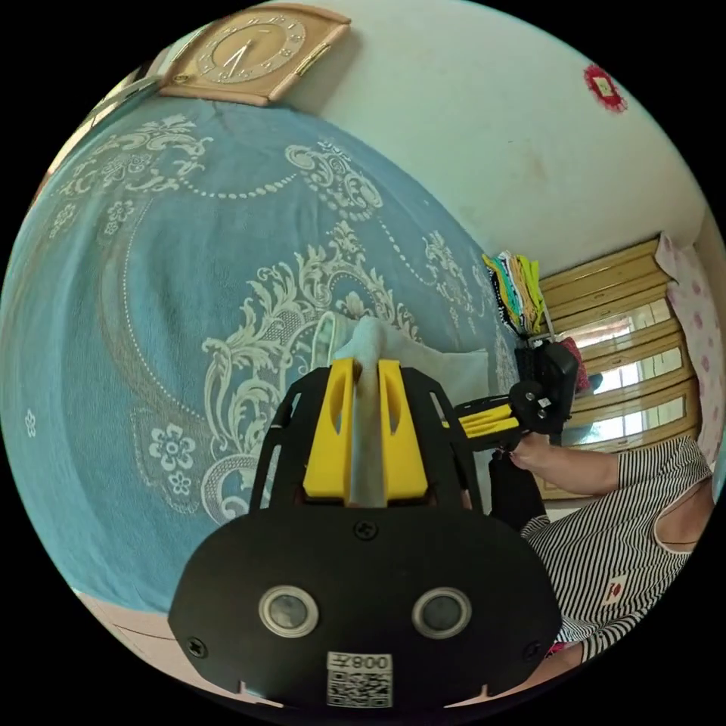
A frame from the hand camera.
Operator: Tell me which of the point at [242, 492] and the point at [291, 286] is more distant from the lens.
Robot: point at [291, 286]
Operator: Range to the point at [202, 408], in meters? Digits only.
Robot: 0.212
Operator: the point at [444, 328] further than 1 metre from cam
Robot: no
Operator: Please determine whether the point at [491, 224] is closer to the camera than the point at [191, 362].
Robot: no
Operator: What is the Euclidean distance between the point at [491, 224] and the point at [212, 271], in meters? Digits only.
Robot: 1.704
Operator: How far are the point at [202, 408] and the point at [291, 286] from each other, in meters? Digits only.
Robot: 0.229
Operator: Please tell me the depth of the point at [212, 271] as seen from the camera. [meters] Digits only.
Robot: 0.244
